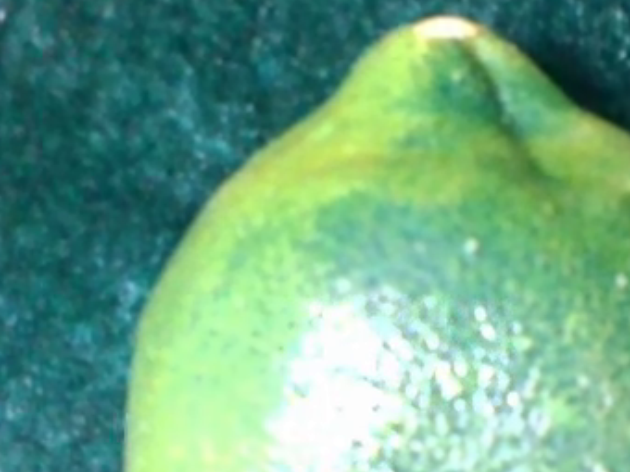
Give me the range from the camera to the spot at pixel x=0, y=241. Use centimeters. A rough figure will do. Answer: 14 cm
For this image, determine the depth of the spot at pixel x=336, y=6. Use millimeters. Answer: 124 mm
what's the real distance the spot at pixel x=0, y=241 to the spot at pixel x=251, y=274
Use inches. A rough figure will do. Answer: 3 in
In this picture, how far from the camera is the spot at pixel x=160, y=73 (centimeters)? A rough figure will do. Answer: 13 cm
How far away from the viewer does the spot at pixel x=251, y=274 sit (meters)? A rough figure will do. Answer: 0.09 m
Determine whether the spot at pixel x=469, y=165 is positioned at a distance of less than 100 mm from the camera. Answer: Yes
